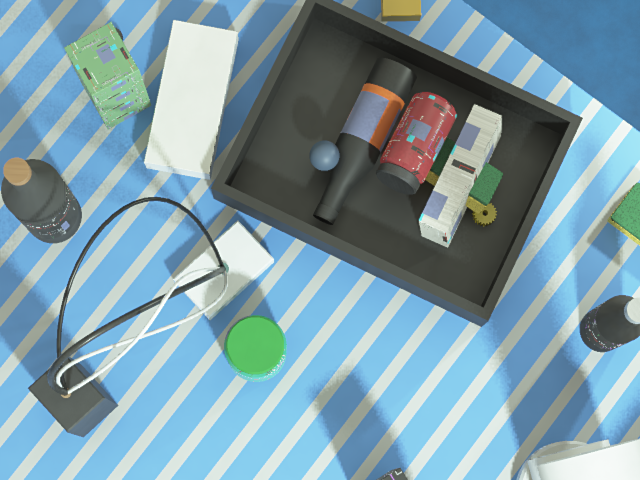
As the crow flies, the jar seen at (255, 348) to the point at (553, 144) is 1.7 feet.
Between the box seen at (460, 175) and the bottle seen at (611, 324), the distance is 0.9 feet.
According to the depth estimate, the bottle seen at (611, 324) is 6.5 feet from the camera.
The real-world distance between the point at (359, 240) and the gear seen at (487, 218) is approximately 0.6 feet.
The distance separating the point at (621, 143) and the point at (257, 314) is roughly 1.8 feet.
